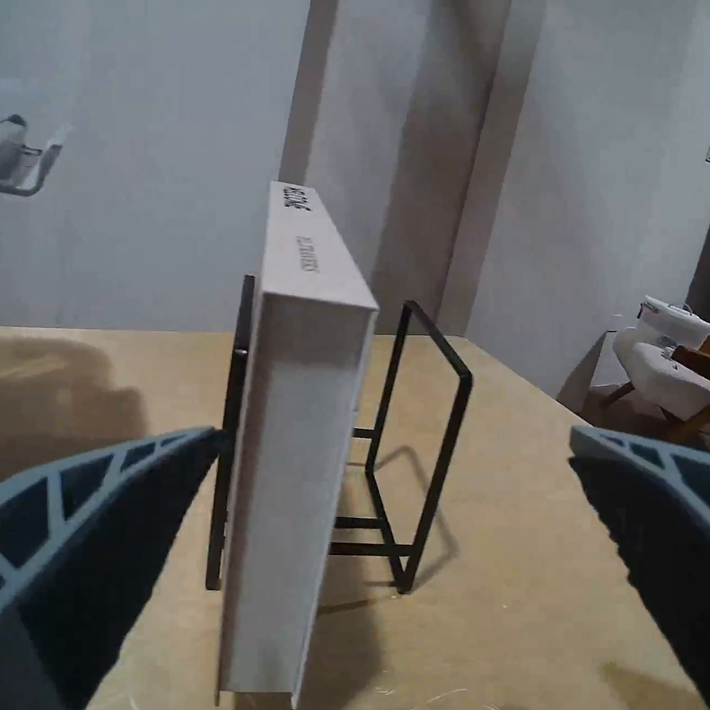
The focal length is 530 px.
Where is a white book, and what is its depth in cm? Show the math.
Position in the image: (297, 465)
Endpoints: (239, 438), (348, 453)
Apparent size = sqrt((348 - 239)**2 + (453 - 438)**2) = 110 px
Real size ~ 3.1 cm
Distance from the camera = focal length * real size / apparent size = 530 * 3.1 / 110 = 14.9 cm
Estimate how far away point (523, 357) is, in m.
2.15
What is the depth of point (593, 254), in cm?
218.0
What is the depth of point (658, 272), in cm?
288.4
